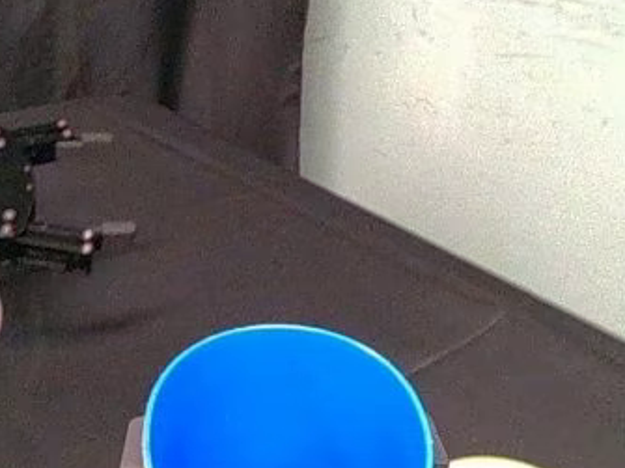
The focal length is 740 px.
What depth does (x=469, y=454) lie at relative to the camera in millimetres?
389

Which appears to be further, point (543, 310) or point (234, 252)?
point (234, 252)

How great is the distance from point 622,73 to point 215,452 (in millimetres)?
662

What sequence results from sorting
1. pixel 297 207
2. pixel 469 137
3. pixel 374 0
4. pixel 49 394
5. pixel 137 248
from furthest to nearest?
1. pixel 374 0
2. pixel 469 137
3. pixel 297 207
4. pixel 137 248
5. pixel 49 394

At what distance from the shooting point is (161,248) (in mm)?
559

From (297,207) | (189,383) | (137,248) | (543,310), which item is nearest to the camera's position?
(189,383)

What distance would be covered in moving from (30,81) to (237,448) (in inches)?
29.06

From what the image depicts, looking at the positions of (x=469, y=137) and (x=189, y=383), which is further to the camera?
(x=469, y=137)

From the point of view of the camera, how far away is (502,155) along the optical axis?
0.853 meters

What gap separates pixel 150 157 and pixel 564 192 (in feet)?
1.415

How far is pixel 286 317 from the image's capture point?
1.608 ft

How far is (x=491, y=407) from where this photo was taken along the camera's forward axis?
1.388 ft

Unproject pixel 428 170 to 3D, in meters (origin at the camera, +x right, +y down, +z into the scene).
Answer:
(0.142, -0.078, 0.945)

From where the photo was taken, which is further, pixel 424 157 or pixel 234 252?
pixel 424 157

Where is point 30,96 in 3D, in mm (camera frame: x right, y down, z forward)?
(-323, -159, 826)

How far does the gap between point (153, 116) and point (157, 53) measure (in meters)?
0.117

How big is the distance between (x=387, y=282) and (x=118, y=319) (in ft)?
0.635

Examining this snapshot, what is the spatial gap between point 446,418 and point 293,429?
0.807 ft

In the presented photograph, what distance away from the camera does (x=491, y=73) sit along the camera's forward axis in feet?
2.750

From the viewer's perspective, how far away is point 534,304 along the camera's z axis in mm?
522

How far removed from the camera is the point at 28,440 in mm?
367

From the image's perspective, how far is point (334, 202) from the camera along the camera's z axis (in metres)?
0.654

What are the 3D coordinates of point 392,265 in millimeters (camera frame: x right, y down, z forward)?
(59, 24, 562)
